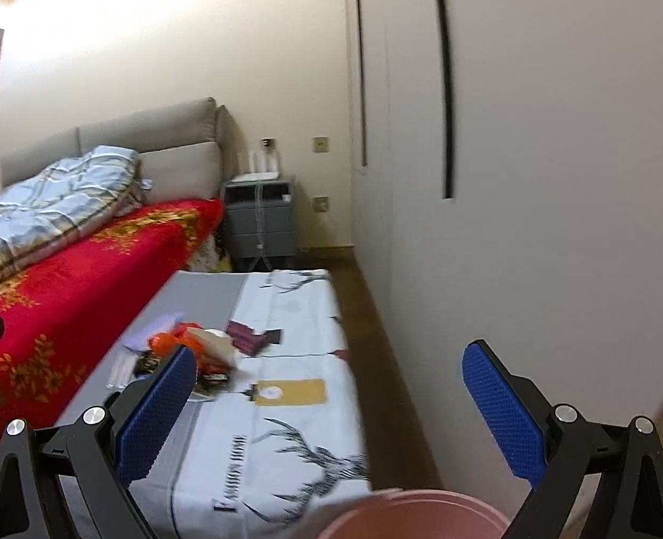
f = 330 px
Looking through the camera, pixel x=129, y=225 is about 1052 millimetres away.
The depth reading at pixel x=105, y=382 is 453 millimetres.
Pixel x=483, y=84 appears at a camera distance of 353 millimetres.
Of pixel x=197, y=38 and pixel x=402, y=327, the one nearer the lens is pixel x=402, y=327.
